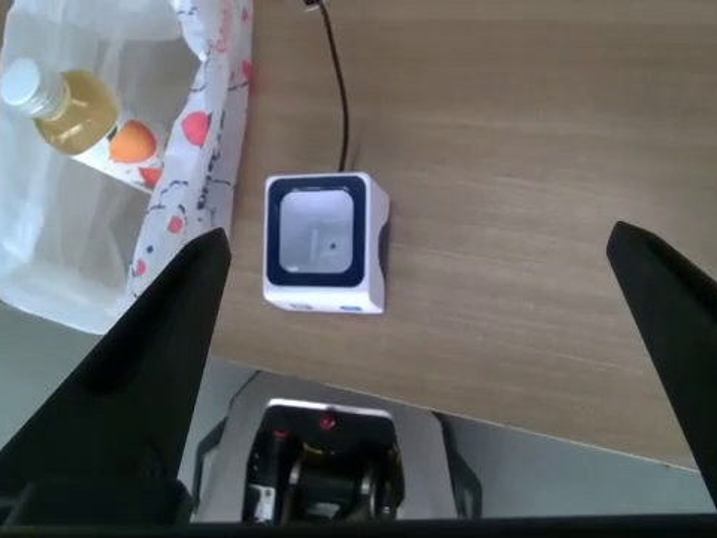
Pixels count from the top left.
Seen from the camera, pixel <23, 251> lies at a depth of 17 inches.
The camera is separated from pixel <378, 88> by 19 inches.
The actual distance between pixel <232, 36> and pixel <378, 88> is close to 6 inches.
The distance from the camera to pixel <232, 36> is 18 inches.
Along the camera's viewing axis, pixel <462, 284> is 17 inches out.
In camera coordinates, pixel <493, 153> has a depth of 17 inches.
The z-distance from the camera to pixel <637, 114> is 16 inches.
